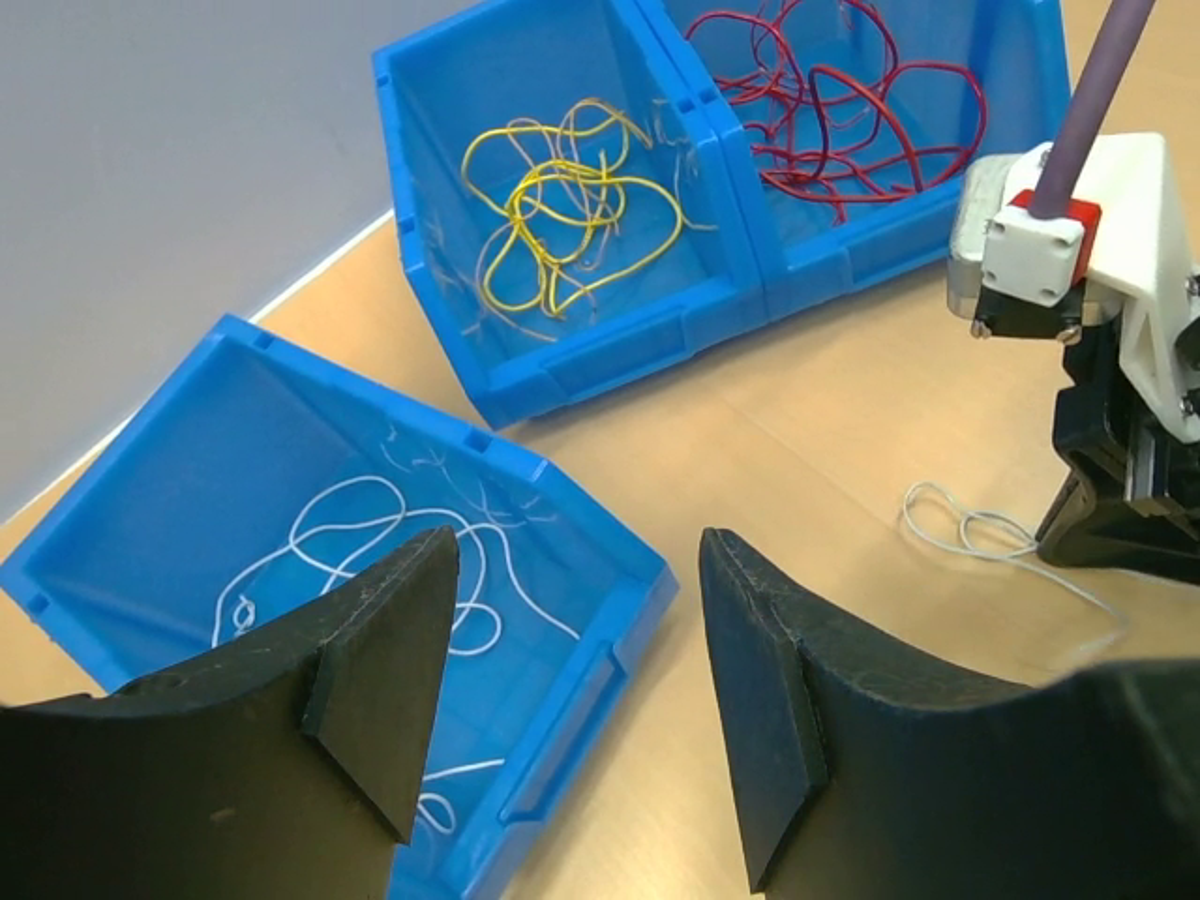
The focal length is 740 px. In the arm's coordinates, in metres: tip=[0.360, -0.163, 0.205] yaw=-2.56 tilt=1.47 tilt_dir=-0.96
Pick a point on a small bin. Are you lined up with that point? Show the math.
Small bin: at (510, 60)
Spot straight below the gripper: (726, 741)
Offset right in the picture ≈ -0.078 m
Offset up in the picture ≈ 0.383 m
Picture right, in the arm's axes = (cos(yaw), sin(yaw)) = (cos(-2.56), sin(-2.56)) = (-0.836, -0.549)
Picture up, in the arm's axes = (-sin(yaw), cos(yaw)) = (0.549, -0.836)
Move = offset right × picture right + offset up × picture up = -0.078 × (-0.836, -0.549) + 0.383 × (0.549, -0.836) = (0.275, -0.277) m
New position = tip + move = (0.360, -0.163) + (0.275, -0.277) = (0.635, -0.440) m
Length of the move = √(0.275² + (-0.277)²) = 0.390 m
Lined up (within 0.02 m)? 0.390 ≥ 0.02, so no
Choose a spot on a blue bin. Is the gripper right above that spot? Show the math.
Blue bin: at (190, 507)
Spot straight below the gripper: (726, 741)
Offset right in the picture ≈ -0.239 m
Offset up in the picture ≈ 0.108 m
Picture right, in the arm's axes = (cos(yaw), sin(yaw)) = (cos(-2.56), sin(-2.56)) = (-0.836, -0.549)
Picture up, in the arm's axes = (-sin(yaw), cos(yaw)) = (0.549, -0.836)
Move = offset right × picture right + offset up × picture up = -0.239 × (-0.836, -0.549) + 0.108 × (0.549, -0.836) = (0.259, 0.041) m
New position = tip + move = (0.360, -0.163) + (0.259, 0.041) = (0.619, -0.122) m
Length of the move = √(0.259² + 0.041²) = 0.262 m
Lined up (within 0.02 m)? 0.262 ≥ 0.02, so no
